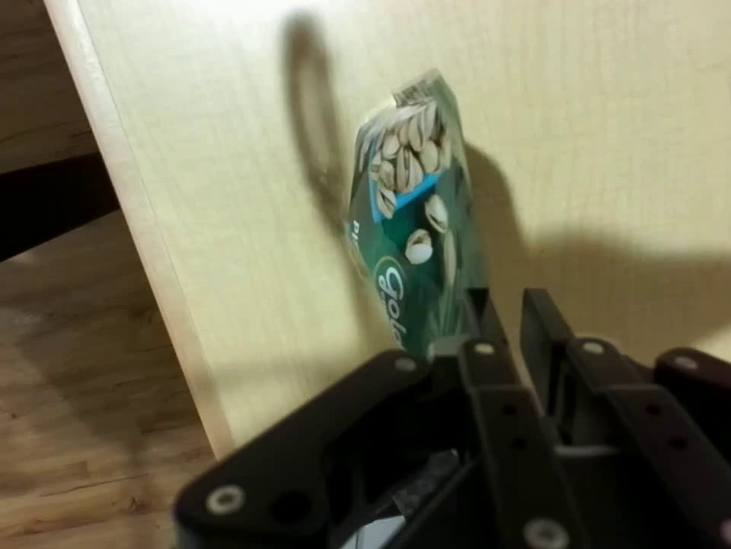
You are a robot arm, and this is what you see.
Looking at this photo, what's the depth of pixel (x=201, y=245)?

~0.371 m.

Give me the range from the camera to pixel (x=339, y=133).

~0.343 m.

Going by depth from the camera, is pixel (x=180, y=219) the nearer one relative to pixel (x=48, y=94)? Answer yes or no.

Yes.

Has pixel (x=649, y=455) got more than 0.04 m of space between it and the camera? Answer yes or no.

Yes.

